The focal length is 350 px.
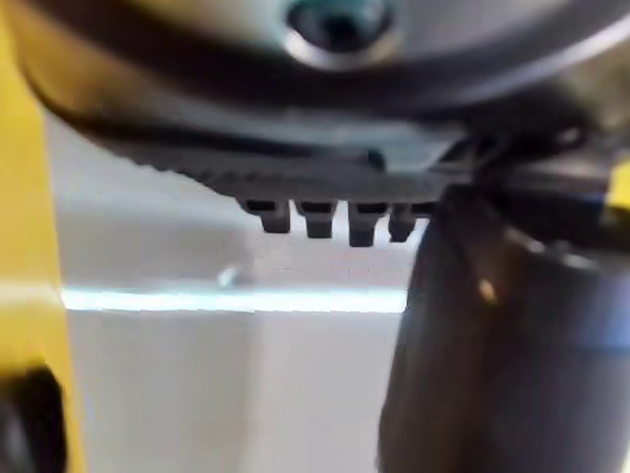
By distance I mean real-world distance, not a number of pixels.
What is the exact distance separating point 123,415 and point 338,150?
171 millimetres

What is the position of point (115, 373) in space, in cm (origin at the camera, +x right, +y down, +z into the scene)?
(-8.9, 6.2, 16.4)

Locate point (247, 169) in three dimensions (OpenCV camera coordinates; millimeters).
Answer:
(-12, -12, 66)

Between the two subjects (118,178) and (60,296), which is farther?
(118,178)

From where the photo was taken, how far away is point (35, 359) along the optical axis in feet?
0.316

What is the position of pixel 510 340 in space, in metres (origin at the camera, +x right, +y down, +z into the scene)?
(0.028, 0.015, 0.048)

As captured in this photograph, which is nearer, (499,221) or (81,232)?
(499,221)

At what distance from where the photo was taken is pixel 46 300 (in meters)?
0.106

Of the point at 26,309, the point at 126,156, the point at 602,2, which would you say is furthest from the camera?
the point at 26,309

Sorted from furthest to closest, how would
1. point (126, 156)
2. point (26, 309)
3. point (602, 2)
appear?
point (26, 309) → point (126, 156) → point (602, 2)

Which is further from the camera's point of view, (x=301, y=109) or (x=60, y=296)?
(x=60, y=296)

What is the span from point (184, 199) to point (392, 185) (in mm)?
114

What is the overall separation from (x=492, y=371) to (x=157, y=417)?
0.166 m

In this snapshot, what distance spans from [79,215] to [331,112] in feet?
0.455

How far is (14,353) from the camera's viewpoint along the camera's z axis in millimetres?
89

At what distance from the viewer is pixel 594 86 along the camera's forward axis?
0.153 feet

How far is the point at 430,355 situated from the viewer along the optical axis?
57 millimetres

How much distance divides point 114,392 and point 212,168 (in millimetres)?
148

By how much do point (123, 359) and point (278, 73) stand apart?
159 mm

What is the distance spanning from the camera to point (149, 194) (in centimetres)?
15.7

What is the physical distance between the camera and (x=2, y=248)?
0.090 m

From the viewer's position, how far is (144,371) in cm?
16.4

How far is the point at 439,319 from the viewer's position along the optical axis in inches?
2.23
